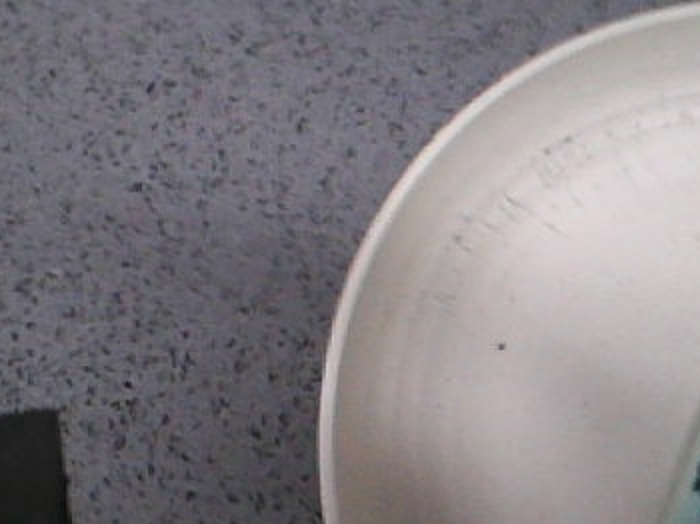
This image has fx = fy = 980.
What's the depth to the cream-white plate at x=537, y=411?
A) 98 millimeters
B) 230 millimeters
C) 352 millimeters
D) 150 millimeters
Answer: B) 230 millimeters
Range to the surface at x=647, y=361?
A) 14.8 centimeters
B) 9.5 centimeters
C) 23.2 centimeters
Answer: C) 23.2 centimeters
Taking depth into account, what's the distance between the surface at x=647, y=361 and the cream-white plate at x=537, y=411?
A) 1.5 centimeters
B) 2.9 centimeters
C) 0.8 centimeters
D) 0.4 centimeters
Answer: B) 2.9 centimeters
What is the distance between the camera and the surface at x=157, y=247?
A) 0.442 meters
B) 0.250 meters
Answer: B) 0.250 meters
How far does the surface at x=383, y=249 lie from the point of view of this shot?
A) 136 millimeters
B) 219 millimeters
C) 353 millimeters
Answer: B) 219 millimeters
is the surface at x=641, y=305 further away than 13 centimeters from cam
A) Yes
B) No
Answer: A) Yes
